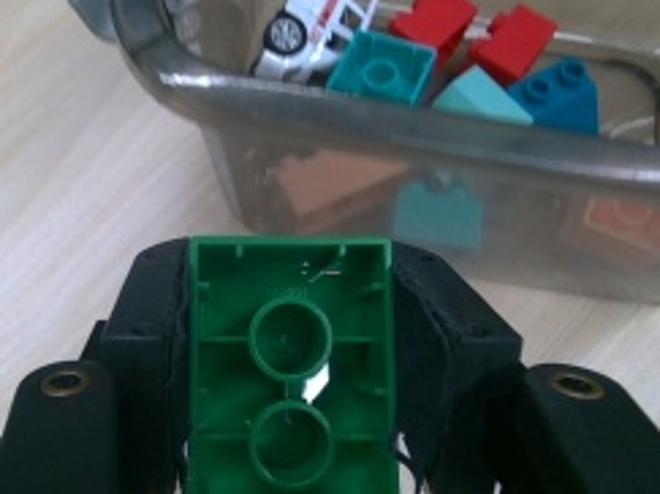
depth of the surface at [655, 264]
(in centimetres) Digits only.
20
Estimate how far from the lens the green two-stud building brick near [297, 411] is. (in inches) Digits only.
3
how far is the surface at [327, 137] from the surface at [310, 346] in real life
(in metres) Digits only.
0.05
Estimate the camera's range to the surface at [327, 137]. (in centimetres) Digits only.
13
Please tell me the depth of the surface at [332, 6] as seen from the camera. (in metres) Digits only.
0.24
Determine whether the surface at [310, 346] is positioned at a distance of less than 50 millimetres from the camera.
No.
